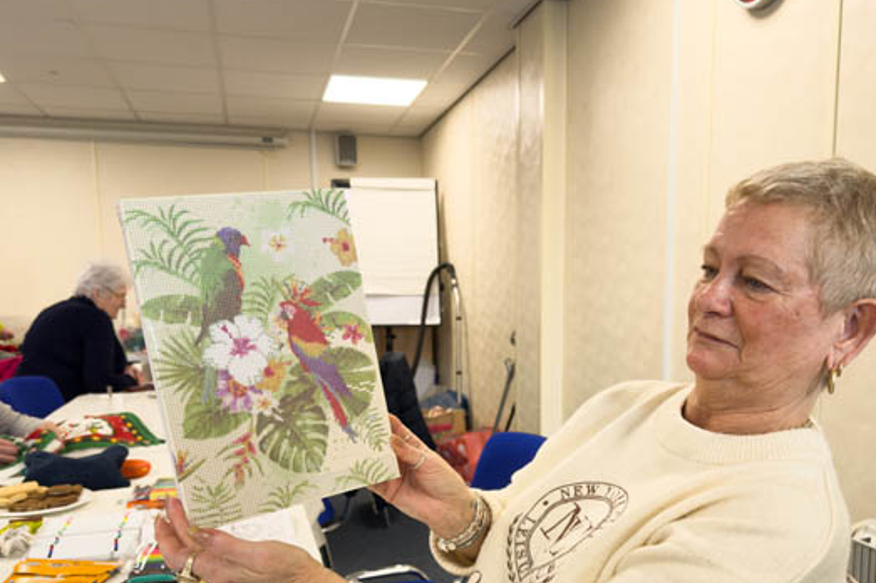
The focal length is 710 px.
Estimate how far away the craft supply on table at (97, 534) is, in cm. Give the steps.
Edge pixels: (34, 537), (154, 536)
Actual size ≈ 26.3 cm
Apparent size = √((154 - 34)² + (537 - 536)²) = 120 px
Distance = focal length × actual size / apparent size = 710 × 26.3 / 120 = 155.6 cm
